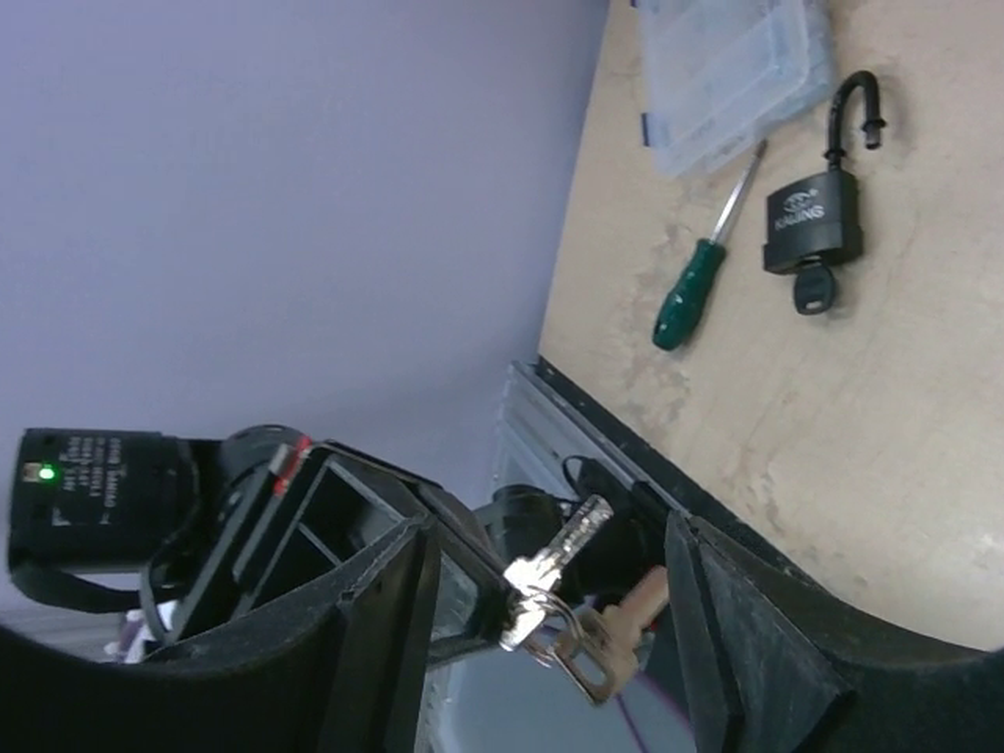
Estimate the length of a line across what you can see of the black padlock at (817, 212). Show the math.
Physical size ≈ 13.1 cm
Opposite edges: (800, 312), (839, 86)
Size in the image = √((839 - 800)² + (312 - 86)²) = 229 px
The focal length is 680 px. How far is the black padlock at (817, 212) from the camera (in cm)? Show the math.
Depth = focal length · physical size / size in the image = 680 · 13.1 / 229 = 38.9 cm
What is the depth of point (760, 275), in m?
0.456
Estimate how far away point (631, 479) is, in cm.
57.6
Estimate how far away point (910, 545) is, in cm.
35.6
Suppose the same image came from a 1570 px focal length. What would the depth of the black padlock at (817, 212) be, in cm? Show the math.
Depth = focal length · physical size / size in the image = 1570 · 13.1 / 229 = 89.8 cm
